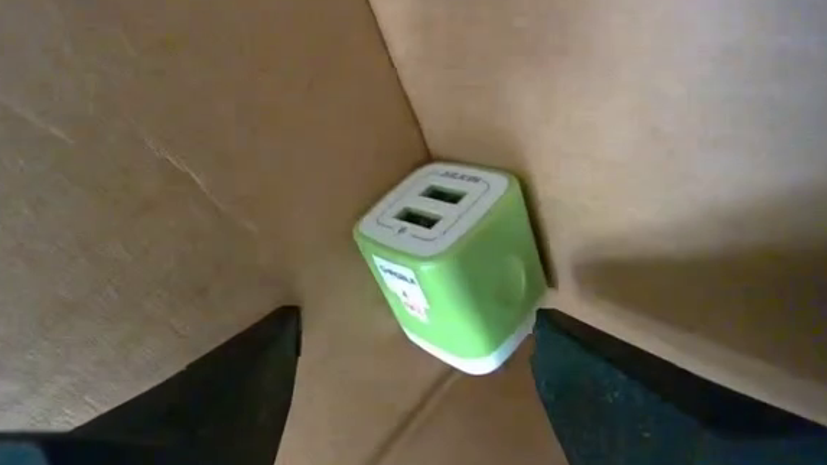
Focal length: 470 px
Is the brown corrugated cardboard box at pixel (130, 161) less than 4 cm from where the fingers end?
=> no
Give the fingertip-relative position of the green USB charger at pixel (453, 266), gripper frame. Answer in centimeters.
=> 0.6 cm right, 1.9 cm up and 0.9 cm back from the fingertips.
